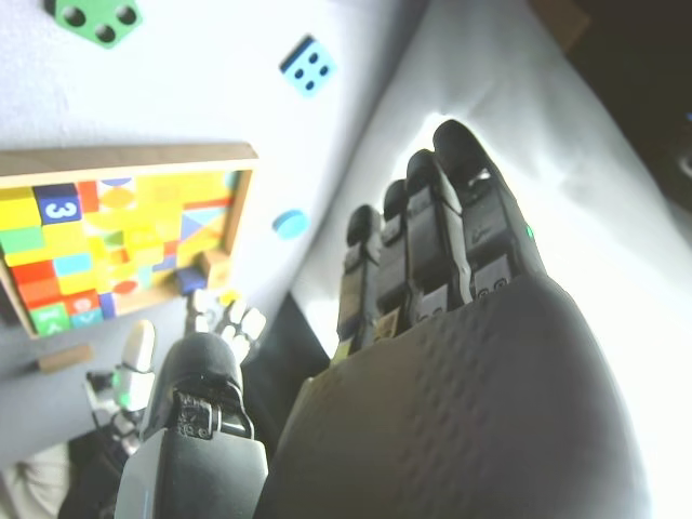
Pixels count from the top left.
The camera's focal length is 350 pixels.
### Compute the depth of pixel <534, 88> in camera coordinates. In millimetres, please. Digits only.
335

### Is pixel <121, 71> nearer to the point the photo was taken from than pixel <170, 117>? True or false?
true

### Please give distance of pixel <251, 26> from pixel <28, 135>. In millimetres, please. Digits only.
170

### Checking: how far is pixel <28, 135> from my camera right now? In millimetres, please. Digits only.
227

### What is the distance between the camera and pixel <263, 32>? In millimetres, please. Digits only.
269

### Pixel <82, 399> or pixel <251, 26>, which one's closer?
pixel <251, 26>

